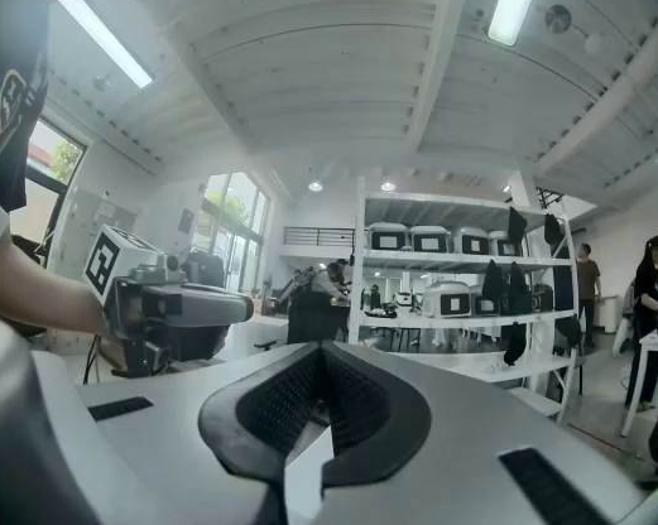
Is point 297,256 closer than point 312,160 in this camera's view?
No

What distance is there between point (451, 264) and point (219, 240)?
4.835 meters

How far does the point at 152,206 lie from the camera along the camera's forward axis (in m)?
2.398

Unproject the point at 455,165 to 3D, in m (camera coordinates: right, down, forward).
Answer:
(1.462, -1.091, 1.809)

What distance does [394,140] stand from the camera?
1.868 meters

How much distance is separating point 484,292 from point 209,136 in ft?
10.556

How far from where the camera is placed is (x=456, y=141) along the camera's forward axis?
1713 millimetres

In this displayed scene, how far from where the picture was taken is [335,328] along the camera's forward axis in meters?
1.584

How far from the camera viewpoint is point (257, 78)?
120.1 cm

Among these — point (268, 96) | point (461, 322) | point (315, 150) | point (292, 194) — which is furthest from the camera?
point (292, 194)

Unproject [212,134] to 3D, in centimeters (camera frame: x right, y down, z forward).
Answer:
(-144.6, -156.2, 185.3)

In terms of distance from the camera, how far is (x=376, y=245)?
4.259 ft

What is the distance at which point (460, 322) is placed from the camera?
3.520 feet

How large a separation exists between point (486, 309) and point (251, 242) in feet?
18.963

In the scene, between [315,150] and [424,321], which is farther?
[315,150]

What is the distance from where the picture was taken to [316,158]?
2.041 m

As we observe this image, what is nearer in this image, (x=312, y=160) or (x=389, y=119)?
(x=389, y=119)

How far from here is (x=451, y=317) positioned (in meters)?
1.175

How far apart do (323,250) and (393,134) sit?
476.2 cm

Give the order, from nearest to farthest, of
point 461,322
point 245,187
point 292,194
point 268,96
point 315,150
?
point 461,322, point 268,96, point 315,150, point 245,187, point 292,194

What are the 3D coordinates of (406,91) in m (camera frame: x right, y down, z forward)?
(0.693, -1.508, 1.260)

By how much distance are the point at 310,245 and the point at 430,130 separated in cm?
529.4

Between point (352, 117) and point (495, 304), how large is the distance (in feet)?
7.028
